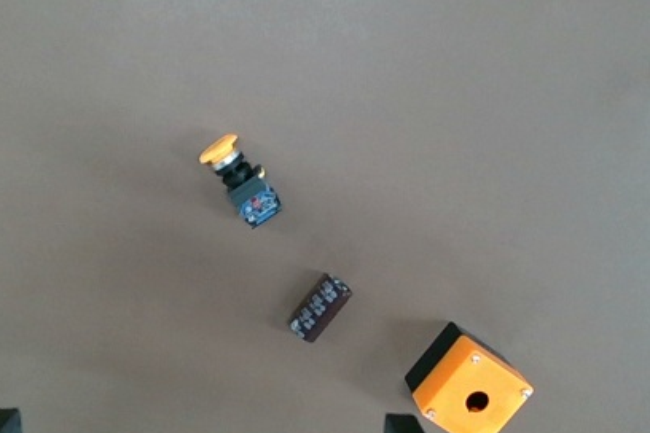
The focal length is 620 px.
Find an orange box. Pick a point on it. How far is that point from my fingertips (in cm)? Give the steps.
Where the fingertips would meet: at (208, 429), depth: about 16.4 cm
Orange box: at (465, 389), depth: about 54.8 cm
Forward = object depth - fingertip depth = 54.8 - 16.4 = 38.4 cm
Right of the fingertips: about 20.4 cm
Down from the fingertips: about 10.5 cm
Distance = sqrt(forward^2 + right^2 + down^2) = sqrt(38.4^2 + 20.4^2 + 10.5^2) = 44.7 cm
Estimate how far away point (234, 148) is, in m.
0.555
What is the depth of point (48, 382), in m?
0.608
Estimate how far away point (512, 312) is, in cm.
59.7
